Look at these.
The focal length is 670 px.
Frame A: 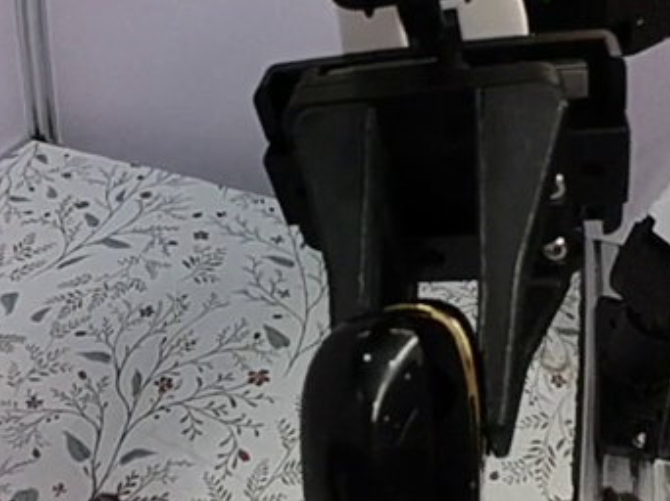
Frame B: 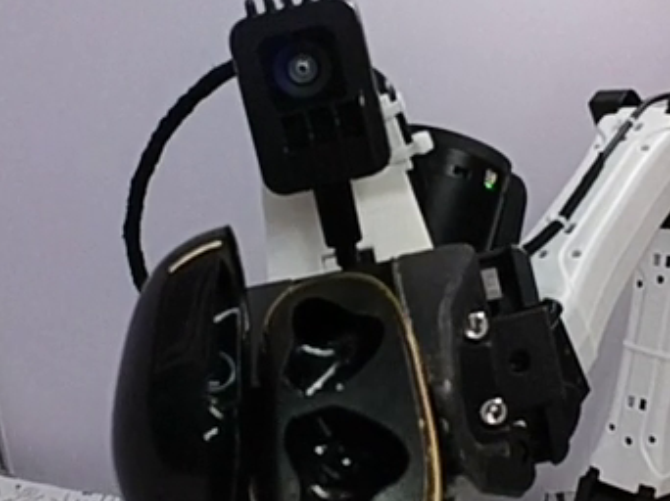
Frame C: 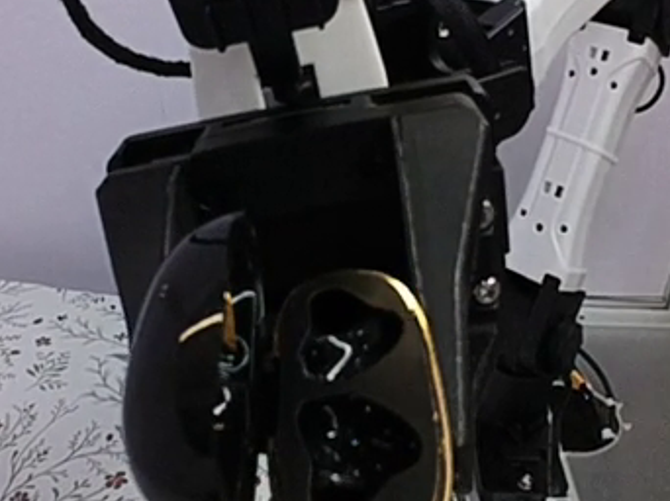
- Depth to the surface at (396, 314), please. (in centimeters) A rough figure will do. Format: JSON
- {"answer_cm": 10}
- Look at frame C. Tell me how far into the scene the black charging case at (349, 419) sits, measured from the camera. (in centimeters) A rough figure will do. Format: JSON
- {"answer_cm": 9}
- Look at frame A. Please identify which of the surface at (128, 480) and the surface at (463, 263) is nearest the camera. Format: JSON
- {"answer": "surface at (463, 263)"}
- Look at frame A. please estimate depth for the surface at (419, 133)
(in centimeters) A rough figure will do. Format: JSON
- {"answer_cm": 16}
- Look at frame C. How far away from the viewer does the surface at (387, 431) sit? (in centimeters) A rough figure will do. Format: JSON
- {"answer_cm": 9}
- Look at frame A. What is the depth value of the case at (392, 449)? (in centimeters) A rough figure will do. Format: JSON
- {"answer_cm": 11}
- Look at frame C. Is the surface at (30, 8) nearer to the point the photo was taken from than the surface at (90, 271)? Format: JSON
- {"answer": true}
